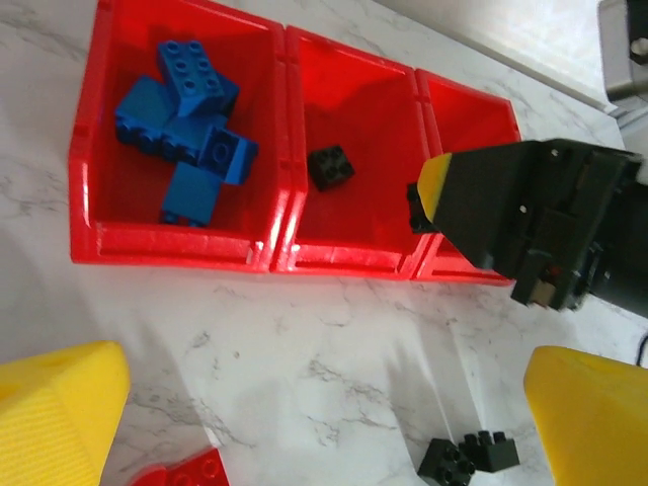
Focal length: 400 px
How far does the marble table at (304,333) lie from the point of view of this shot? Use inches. 11.9 in.
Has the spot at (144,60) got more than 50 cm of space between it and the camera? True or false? False.
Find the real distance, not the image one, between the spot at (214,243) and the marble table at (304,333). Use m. 0.101 m.
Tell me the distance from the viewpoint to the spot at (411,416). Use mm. 317 mm.
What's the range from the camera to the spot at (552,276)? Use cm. 15.6 cm.
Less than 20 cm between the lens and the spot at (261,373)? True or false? False.
